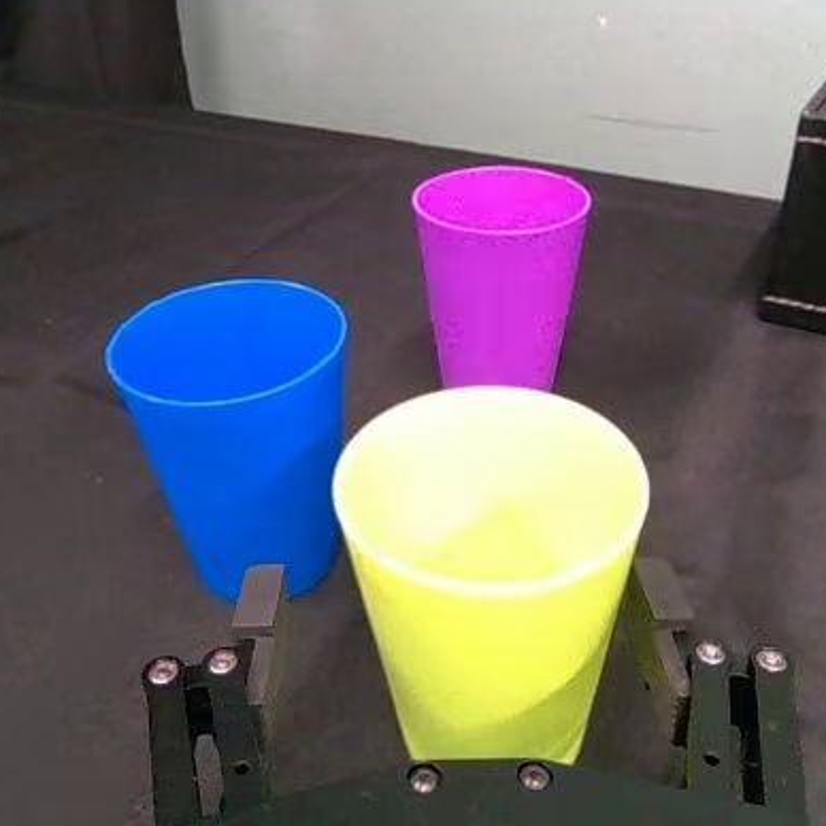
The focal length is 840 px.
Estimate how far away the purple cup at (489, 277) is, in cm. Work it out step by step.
Physical span ≈ 5.3 cm
Edge pixels: (426, 277), (575, 277)
Apparent span = 575 − 426 = 149 px
Distance = focal length × physical span / apparent span = 840 × 5.3 / 149 = 29.9 cm
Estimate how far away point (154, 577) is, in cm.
25.9
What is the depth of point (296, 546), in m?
0.236
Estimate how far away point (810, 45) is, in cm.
67.4
